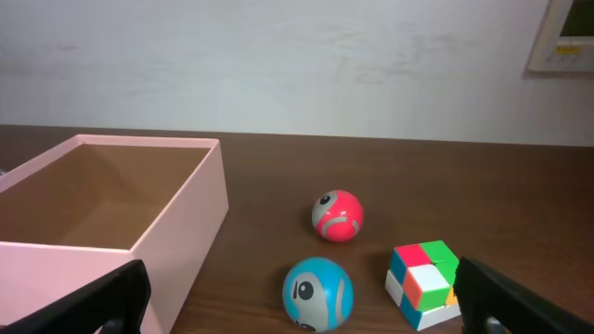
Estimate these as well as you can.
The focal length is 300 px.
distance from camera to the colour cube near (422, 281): 243 mm
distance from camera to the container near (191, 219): 290 mm
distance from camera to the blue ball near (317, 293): 232 mm
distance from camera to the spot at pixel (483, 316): 78 mm
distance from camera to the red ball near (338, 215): 327 mm
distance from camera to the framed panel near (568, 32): 482 mm
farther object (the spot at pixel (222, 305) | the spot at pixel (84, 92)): The spot at pixel (84, 92)
